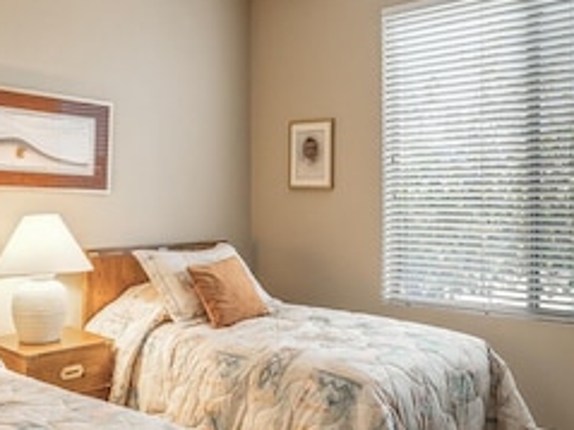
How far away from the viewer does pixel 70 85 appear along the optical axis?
409cm

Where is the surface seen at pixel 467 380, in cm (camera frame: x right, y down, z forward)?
(82, 75, 328)

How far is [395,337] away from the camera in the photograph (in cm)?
344

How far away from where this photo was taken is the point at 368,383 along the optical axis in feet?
9.28

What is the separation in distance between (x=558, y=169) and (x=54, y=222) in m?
2.58

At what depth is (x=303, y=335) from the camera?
348 cm

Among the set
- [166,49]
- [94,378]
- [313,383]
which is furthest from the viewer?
[166,49]

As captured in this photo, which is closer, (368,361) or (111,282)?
(368,361)

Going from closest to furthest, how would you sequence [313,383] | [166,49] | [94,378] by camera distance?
[313,383] < [94,378] < [166,49]

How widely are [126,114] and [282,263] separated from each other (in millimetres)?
1454

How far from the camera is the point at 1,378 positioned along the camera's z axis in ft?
9.40

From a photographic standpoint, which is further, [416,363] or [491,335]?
[491,335]

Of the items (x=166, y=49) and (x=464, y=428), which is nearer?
(x=464, y=428)

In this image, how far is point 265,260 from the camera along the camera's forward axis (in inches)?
202

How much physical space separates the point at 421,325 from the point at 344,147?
4.30 feet

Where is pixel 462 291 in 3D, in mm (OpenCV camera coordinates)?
(1005, 438, 4146)

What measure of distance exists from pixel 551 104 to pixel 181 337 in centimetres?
222

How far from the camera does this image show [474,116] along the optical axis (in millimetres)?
4070

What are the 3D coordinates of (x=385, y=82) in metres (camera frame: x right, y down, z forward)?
(0.61, -0.81, 4.47)

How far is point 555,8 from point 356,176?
1.54m

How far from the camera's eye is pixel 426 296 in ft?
14.2

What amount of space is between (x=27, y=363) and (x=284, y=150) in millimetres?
2260

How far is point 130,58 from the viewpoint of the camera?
4.40 meters
